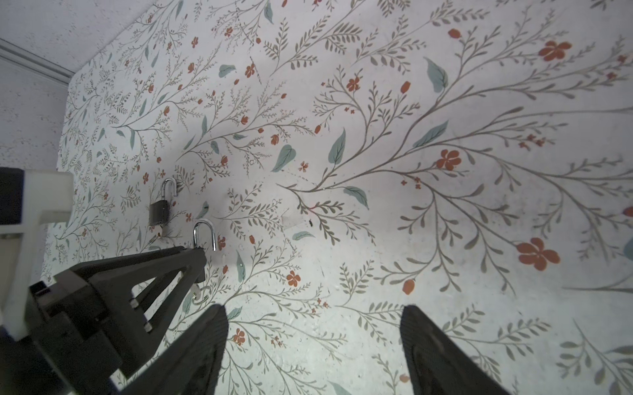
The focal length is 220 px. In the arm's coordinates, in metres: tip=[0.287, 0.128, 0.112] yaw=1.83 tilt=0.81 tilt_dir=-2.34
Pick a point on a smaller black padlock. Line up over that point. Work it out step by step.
Smaller black padlock: pixel (159, 209)
Spot straight below the gripper: (370, 280)
Error right in the image ≈ -0.283 m
Error up in the image ≈ 0.072 m
Image right, in the arm's axes = (cos(yaw), sin(yaw)) = (cos(1.83), sin(1.83)) = (-0.256, 0.967)
Image up, in the arm's axes = (-sin(yaw), cos(yaw)) = (-0.967, -0.256)
Move = error right × image right + error up × image up = -0.283 × (-0.256, 0.967) + 0.072 × (-0.967, -0.256) = (0.003, -0.292) m
Goal = tip + move = (0.287, 0.128) + (0.003, -0.292) = (0.290, -0.164) m
Distance to move = √(0.003² + (-0.292)²) = 0.292 m
Lined up to begin with (within 0.02 m)? 0.292 ≥ 0.02, so no
